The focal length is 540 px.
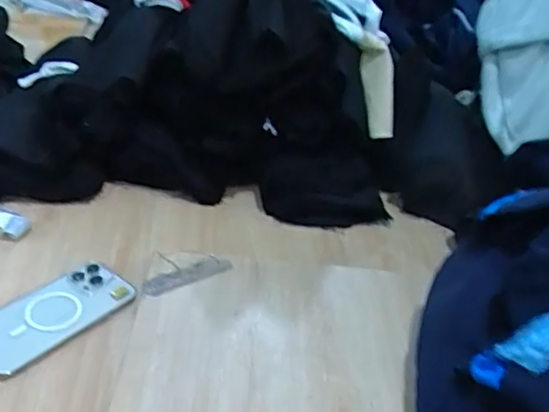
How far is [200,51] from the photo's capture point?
648mm

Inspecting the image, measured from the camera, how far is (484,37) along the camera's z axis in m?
0.754

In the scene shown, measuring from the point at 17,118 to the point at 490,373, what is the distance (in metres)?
0.652

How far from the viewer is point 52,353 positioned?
19.92 inches

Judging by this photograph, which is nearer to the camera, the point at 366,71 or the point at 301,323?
the point at 301,323

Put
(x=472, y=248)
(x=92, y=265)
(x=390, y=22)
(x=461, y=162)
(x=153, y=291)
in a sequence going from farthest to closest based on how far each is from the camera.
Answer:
(x=390, y=22) → (x=461, y=162) → (x=92, y=265) → (x=153, y=291) → (x=472, y=248)

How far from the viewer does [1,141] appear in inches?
28.02

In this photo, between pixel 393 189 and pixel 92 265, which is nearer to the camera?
pixel 92 265

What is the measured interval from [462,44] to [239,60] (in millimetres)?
577

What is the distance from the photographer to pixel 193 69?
2.173 feet

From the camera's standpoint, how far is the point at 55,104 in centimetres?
71.6

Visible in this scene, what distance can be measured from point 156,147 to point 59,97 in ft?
0.469

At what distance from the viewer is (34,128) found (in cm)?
71.5

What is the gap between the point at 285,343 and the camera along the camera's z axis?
50.4cm

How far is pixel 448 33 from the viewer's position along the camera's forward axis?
1099 mm

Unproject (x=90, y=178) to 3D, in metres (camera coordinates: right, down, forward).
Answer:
(-0.235, -0.035, 0.691)

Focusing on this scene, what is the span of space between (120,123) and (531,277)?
51.2cm

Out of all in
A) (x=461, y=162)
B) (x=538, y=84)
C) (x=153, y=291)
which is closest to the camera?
(x=153, y=291)

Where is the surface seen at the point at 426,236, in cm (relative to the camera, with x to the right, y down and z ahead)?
(21.7, 4.3, 78.4)

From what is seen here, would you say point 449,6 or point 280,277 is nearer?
point 280,277

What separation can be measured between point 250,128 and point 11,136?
31.8cm

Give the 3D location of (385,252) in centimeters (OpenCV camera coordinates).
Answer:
(15.3, 6.4, 75.4)

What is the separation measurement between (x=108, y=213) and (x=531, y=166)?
0.493m
